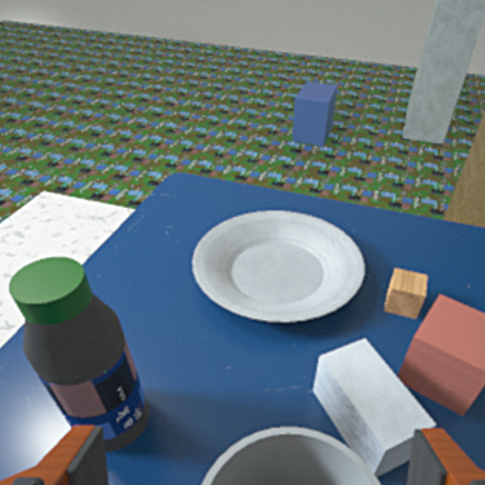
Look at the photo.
Relative to the gripper, how far over to the left or right is the plate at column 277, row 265?
Answer: 0.014 m right
From the jaws, how far left or right is the bottle?
A. 0.081 m left B. 0.081 m right
Answer: A.
Is the block at column 453, row 354 less than 0.1 m away from the gripper tips or not?
A. Yes B. No
Answer: B.
Give the along-axis distance from the fingertip plane to the cube at column 405, row 293.
A. 0.122 m B. 0.078 m C. 0.049 m D. 0.193 m
Answer: D.
Should you shift left or right to be lined up with the cube at column 405, row 293?
A. left B. right
Answer: B.
Can you confirm the jaws are lined up with the block at column 368, row 405 to within 0.04 m?
A. No B. Yes
Answer: A.
In gripper-forward terms, how far away is the plate from the tips?
A. 0.248 m B. 0.138 m C. 0.077 m
Answer: A.
